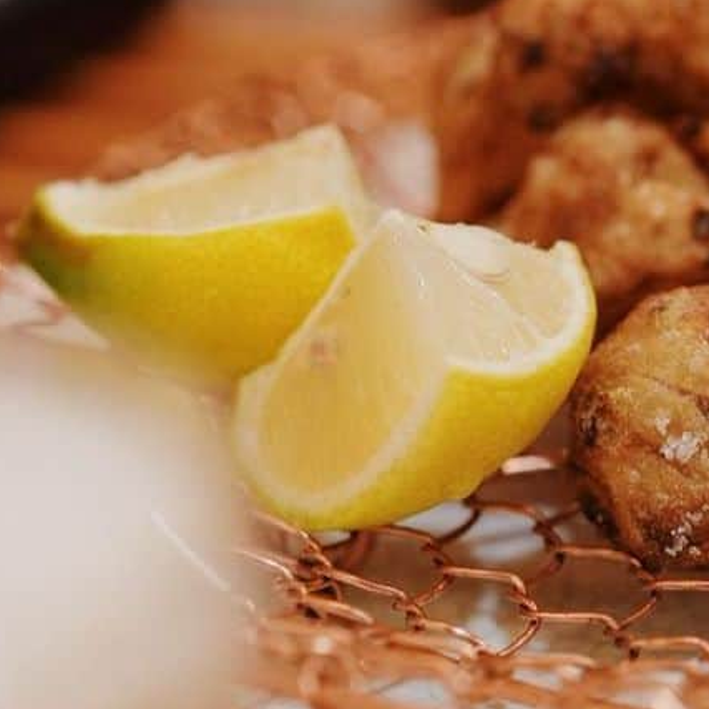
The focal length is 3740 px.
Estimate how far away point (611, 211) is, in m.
0.492
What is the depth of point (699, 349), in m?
0.457
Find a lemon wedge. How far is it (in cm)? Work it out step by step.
Position in the image: (412, 374)
Edge pixels: (256, 490), (578, 258)
Apparent size = √((578 − 256)² + (490 − 258)²) = 397 px
Actual size ≈ 4.9 cm
Distance = focal length × actual size ÷ apparent size = 3740 × 4.9 ÷ 397 = 46.2 cm
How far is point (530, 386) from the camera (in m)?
0.453
